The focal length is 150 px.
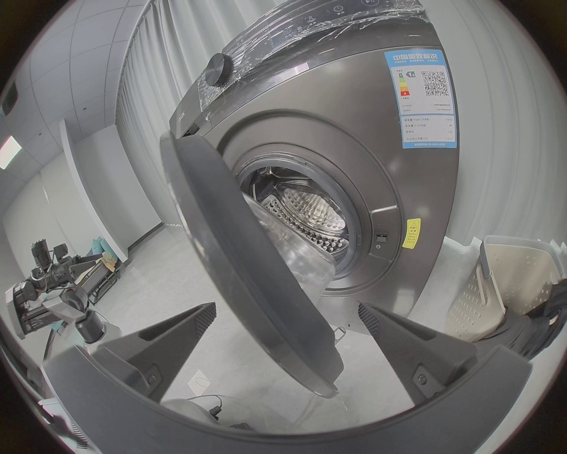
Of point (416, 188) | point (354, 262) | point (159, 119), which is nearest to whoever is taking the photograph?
point (416, 188)

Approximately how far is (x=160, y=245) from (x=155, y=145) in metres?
1.41

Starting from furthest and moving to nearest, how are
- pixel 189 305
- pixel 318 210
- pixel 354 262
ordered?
pixel 189 305 → pixel 318 210 → pixel 354 262

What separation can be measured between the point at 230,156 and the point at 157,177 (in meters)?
2.35

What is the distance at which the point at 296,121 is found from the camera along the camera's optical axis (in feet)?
0.62

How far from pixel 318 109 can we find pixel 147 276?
201.9 centimetres

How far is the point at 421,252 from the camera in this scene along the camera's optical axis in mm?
190

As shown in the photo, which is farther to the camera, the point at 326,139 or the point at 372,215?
the point at 372,215

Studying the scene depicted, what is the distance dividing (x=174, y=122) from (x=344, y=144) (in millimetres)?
451

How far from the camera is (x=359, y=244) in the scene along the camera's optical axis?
25.5 centimetres

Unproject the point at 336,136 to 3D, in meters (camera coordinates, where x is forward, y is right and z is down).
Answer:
(0.175, 0.067, -0.116)

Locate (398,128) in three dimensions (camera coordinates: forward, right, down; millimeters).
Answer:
(127, 127, -110)

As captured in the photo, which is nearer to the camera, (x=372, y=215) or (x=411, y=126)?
(x=411, y=126)

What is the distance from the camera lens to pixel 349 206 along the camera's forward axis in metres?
0.23

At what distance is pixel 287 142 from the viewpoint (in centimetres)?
21.8

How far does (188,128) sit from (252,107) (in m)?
0.20

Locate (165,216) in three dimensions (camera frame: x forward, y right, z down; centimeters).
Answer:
(253.2, -230.7, -20.1)

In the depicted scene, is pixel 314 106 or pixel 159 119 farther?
pixel 159 119

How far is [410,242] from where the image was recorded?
194 mm

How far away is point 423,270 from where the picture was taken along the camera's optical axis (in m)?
0.20

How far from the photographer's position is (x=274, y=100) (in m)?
0.18

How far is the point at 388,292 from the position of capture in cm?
27.4

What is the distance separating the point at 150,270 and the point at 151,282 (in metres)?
0.33
